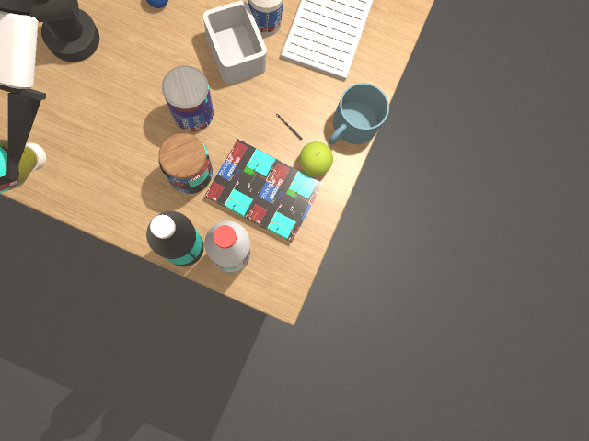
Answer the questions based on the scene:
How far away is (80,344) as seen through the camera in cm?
149.7

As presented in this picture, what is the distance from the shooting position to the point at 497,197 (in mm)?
1702

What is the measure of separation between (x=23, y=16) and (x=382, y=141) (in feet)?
4.58

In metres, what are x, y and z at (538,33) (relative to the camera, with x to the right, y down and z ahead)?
(0.920, -0.705, 1.838)

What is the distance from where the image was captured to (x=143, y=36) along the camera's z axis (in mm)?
906

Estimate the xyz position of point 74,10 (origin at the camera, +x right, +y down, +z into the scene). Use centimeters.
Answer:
(-35.0, -33.4, 77.6)

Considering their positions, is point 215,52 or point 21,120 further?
point 215,52

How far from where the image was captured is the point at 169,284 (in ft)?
5.09

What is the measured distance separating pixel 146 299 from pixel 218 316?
0.23m

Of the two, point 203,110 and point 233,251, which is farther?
point 203,110

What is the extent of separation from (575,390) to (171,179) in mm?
1519

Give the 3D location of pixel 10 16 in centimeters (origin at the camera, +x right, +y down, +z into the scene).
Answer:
(-24.0, -17.3, 41.2)

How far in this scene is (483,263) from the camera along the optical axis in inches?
65.07

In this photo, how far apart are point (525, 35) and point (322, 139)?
1.36 metres

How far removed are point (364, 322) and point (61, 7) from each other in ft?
3.97

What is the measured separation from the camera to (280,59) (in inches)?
36.24

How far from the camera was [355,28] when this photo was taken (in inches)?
36.64

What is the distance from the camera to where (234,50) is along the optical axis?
0.91 m

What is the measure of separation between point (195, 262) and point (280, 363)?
81.0 cm

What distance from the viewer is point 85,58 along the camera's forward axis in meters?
0.88

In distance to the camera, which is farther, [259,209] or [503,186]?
[503,186]

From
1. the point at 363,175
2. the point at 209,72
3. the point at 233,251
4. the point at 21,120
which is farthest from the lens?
the point at 363,175

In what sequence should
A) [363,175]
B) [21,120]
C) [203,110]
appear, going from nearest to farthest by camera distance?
[21,120] < [203,110] < [363,175]
